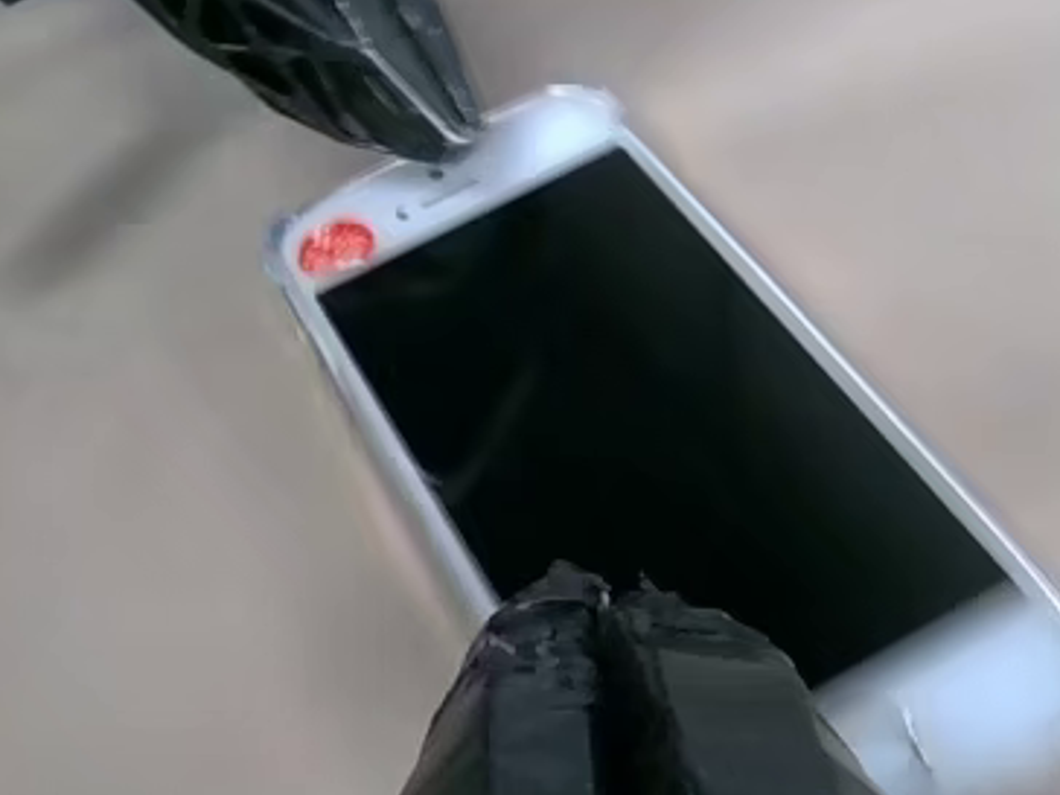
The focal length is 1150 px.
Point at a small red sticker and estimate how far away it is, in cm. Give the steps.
Pixel: (336, 246)
Edges: (299, 266), (370, 231)
Apparent span = √((370 - 299)² + (266 - 231)²) = 79 px
Physical span ≈ 1.1 cm
Depth = focal length · physical span / apparent span = 1150 · 1.1 / 79 = 16.0 cm
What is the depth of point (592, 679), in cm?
7.9
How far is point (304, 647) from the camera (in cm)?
13.2
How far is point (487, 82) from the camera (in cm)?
16.6
